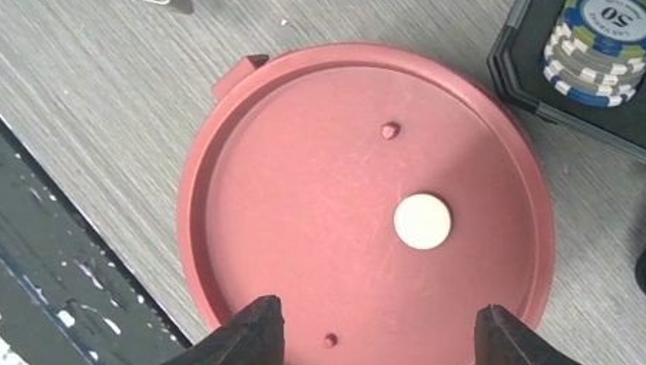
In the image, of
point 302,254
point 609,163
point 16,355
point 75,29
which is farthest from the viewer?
point 16,355

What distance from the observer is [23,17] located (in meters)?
0.384

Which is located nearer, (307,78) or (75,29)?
(307,78)

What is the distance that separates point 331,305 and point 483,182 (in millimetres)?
78

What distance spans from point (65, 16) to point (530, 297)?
0.992 feet

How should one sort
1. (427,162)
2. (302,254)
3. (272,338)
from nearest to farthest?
(272,338), (427,162), (302,254)

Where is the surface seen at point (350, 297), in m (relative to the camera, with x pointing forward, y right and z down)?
(0.242, 0.011, 0.045)

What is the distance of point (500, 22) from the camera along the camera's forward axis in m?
0.293

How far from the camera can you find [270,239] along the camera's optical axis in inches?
9.83

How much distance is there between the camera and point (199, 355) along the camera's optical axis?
0.106m

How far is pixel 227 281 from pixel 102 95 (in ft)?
0.557

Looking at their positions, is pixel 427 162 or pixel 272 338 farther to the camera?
pixel 427 162

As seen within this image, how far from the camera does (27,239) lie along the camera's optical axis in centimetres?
40.8

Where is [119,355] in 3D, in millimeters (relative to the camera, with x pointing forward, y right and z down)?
(398, -128, 110)

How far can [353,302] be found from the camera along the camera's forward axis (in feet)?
0.794

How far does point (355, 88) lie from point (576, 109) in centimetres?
9.0

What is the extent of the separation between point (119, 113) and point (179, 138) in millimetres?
40

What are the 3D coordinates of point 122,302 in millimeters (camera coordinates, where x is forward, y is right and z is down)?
(392, -123, 75)

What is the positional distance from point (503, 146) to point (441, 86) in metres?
0.029

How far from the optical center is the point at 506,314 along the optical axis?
0.125 metres

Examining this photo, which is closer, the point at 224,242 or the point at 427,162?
the point at 427,162

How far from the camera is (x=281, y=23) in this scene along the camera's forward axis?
1.086ft

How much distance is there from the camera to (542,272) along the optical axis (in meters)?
0.209
